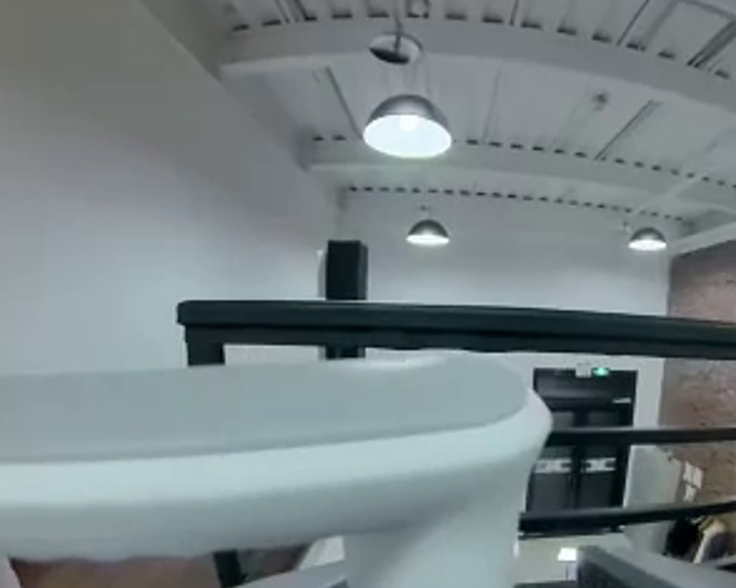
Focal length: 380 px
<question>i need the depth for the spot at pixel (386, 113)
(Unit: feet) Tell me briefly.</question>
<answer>Roughly 6.7 feet.</answer>
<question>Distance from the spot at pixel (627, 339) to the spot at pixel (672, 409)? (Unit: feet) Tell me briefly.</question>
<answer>Around 21.2 feet.</answer>
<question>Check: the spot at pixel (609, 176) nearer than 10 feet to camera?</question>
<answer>no</answer>
